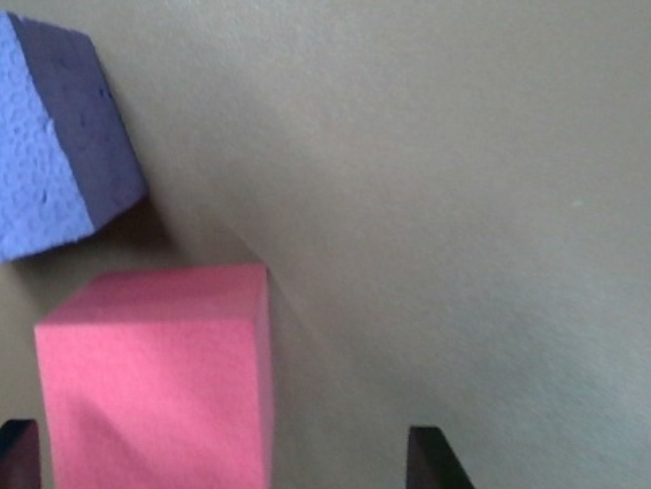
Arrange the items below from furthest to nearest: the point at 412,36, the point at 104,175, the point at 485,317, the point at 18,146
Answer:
the point at 485,317 > the point at 412,36 > the point at 104,175 > the point at 18,146

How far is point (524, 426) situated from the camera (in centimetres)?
23.4

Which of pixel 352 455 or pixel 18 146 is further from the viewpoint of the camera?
pixel 352 455

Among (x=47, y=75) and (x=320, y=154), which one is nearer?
(x=47, y=75)

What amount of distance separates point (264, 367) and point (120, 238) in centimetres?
7.0

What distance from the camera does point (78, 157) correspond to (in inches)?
6.15

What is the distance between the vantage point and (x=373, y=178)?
21.3 centimetres

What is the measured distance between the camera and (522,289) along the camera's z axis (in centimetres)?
22.3

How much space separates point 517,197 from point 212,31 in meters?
0.116

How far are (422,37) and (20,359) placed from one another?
18.2cm

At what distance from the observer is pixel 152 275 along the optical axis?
0.212m

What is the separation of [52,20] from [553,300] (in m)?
0.195

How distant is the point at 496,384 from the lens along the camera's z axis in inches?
9.05

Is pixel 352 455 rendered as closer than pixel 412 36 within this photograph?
No

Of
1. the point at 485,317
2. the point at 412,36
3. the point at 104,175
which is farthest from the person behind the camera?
the point at 485,317

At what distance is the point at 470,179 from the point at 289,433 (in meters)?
0.111

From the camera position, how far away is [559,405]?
0.762 ft

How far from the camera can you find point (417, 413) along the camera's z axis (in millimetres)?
231

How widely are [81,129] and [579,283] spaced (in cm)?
16.9

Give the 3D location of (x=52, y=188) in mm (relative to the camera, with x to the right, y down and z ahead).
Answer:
(-68, -14, 149)

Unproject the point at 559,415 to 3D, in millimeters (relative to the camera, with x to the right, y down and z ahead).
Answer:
(83, 61, 233)

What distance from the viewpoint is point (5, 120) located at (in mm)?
145

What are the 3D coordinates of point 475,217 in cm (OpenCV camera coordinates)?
(5.0, -0.9, 21.7)
